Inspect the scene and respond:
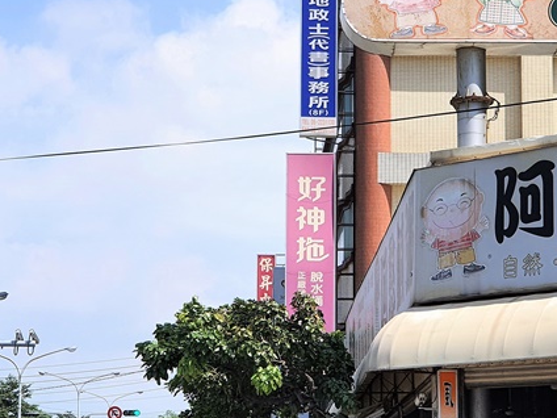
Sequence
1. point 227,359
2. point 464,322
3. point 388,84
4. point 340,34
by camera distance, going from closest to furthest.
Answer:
point 464,322 < point 227,359 < point 388,84 < point 340,34

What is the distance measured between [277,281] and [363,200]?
2696 centimetres

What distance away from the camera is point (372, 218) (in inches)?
1559

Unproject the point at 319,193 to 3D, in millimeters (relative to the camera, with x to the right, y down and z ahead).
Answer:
(1162, -429, 40618)

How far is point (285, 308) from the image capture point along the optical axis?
27.2 metres

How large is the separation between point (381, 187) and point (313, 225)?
7.68ft

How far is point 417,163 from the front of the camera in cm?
3919

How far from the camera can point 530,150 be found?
1766cm

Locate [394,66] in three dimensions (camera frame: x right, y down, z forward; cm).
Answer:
(322, -394, 3981)

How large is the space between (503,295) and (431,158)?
7.59 ft

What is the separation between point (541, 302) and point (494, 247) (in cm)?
128

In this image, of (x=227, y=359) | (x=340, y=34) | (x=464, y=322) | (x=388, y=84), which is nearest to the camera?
(x=464, y=322)

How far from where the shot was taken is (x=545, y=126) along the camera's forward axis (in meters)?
39.7

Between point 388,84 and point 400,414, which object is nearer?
point 400,414

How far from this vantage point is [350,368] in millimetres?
26989

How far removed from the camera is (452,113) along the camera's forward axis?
3911 centimetres

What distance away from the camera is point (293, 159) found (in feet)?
133

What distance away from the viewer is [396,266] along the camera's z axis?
21368mm

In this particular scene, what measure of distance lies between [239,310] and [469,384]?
840 centimetres

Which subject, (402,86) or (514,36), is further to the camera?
(402,86)

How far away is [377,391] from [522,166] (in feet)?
32.1

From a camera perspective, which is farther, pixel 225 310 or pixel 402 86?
pixel 402 86

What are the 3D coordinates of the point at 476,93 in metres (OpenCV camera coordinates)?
(2.71, -1.58, 19.76)
